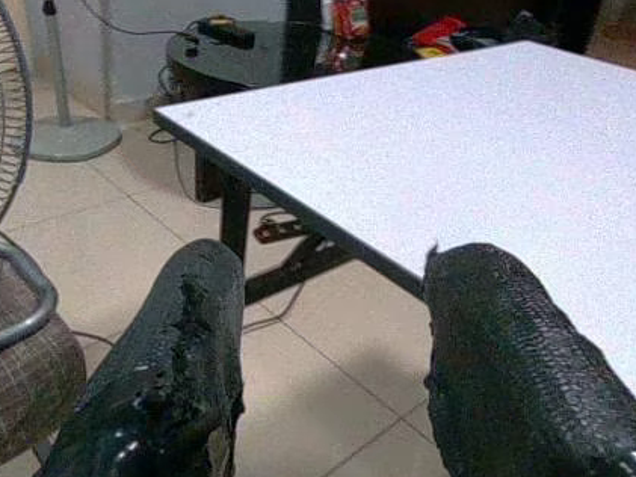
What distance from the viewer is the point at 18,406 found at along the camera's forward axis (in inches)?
25.45

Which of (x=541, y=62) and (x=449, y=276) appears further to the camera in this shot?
(x=541, y=62)

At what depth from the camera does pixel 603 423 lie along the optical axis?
0.059 metres

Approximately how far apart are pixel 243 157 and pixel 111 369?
0.457 m

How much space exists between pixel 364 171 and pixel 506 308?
0.446m

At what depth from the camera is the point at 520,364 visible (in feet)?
0.220

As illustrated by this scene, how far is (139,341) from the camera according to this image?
0.068 m

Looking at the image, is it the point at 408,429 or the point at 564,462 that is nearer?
the point at 564,462

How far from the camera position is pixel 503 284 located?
3.12 inches

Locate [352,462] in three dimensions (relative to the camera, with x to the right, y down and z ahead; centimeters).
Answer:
(5.5, 35.8, 99.5)

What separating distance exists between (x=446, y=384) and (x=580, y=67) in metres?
0.864

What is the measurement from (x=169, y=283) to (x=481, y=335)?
0.131 feet

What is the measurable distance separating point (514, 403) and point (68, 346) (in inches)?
27.32

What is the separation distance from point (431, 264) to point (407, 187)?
0.404 metres

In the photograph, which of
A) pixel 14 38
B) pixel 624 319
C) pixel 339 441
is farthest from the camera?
pixel 339 441

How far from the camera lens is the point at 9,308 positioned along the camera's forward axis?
70.4 cm

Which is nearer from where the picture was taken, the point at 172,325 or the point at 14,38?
the point at 172,325

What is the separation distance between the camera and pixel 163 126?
0.566m

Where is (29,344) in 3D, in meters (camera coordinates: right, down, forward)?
(-0.320, 0.118, 0.668)

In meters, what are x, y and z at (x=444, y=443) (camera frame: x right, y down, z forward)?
(0.018, 0.029, 0.090)

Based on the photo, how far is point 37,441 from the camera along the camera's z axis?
691 mm

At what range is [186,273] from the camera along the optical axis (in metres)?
0.083

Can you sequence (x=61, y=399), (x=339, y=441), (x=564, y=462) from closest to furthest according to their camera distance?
(x=564, y=462) → (x=61, y=399) → (x=339, y=441)
